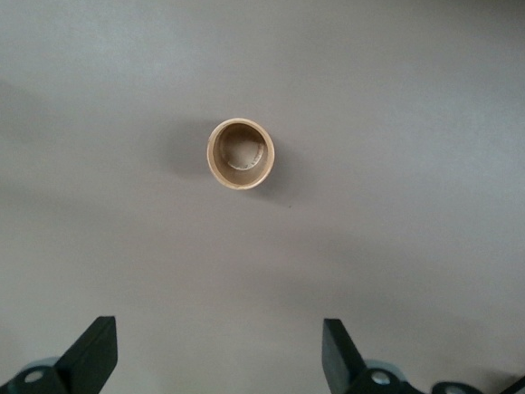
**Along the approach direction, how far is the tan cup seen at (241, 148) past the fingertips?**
377 mm

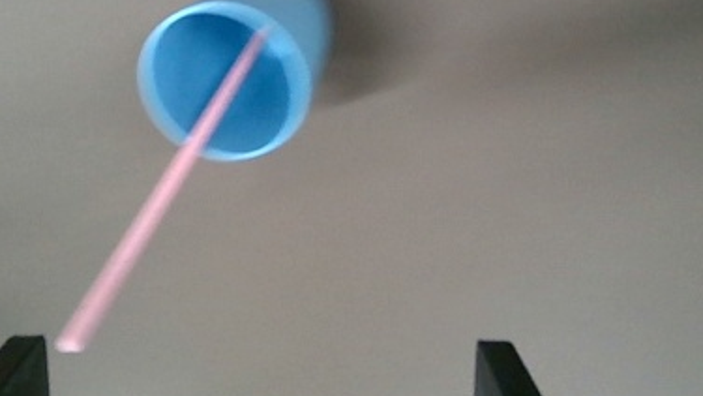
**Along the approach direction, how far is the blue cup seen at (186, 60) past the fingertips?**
217 mm

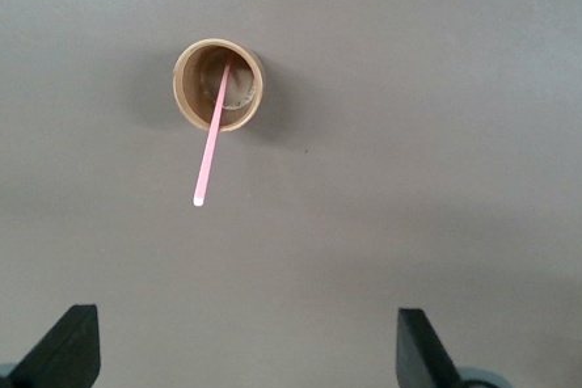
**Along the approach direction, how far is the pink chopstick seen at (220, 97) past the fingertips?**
336 mm

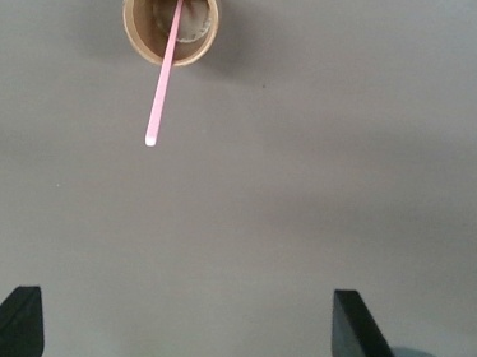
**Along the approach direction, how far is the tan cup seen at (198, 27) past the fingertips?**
378 mm

